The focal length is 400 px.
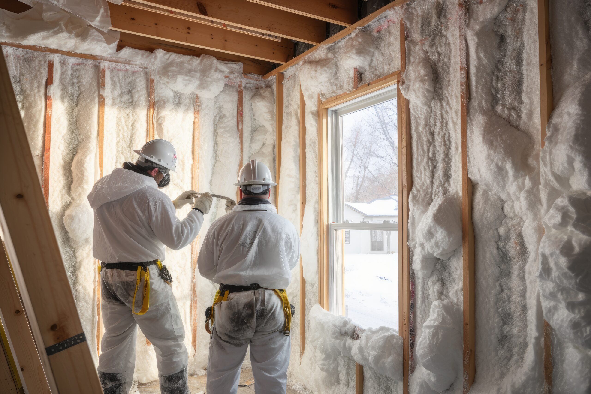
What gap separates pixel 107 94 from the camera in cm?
304

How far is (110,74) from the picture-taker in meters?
3.08

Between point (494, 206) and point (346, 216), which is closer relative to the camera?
point (494, 206)

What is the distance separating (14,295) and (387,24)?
7.17 ft

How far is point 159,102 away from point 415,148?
210 cm

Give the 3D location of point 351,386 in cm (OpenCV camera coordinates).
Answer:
(35, 118, 249)

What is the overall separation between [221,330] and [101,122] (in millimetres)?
1895

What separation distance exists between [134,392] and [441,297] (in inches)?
89.0

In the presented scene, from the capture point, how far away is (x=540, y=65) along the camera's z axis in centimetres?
154

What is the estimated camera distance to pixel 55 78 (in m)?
2.88

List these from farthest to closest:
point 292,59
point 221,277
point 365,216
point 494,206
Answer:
point 292,59 → point 365,216 → point 221,277 → point 494,206

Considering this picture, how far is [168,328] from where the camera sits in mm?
2340

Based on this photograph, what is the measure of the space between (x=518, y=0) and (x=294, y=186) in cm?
188

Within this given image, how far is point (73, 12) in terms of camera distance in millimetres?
2404

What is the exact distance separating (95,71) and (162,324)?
1978mm

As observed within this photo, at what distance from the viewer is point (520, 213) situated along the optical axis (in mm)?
1645

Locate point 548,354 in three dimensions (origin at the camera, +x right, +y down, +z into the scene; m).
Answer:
(0.95, 0.59, 1.50)

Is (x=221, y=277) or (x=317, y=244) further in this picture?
(x=317, y=244)

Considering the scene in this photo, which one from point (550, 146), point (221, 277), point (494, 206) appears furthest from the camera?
point (221, 277)

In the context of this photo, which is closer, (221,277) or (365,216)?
(221,277)

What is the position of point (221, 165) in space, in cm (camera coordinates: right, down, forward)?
(-64, -27, 342)

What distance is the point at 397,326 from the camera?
233cm

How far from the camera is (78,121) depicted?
2.95 meters
